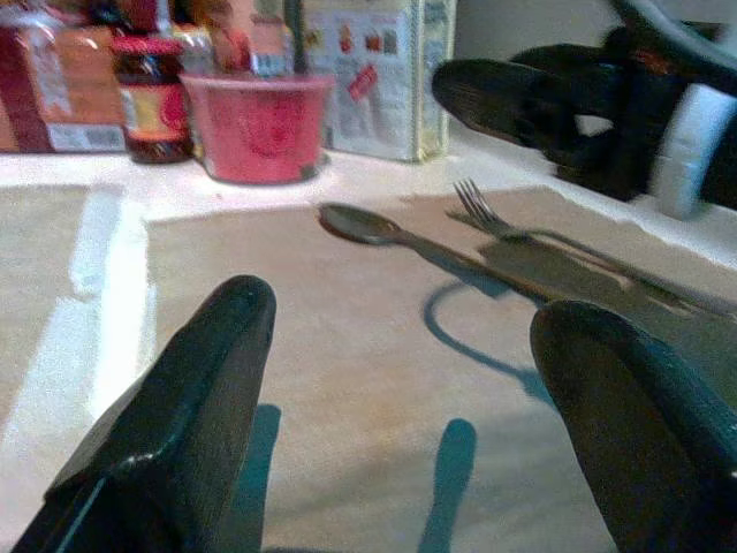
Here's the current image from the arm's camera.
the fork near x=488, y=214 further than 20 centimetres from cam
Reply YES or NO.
YES
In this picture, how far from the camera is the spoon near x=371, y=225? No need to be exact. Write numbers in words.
Thirty-one centimetres
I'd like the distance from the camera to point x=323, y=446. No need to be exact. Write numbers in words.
Fifteen centimetres
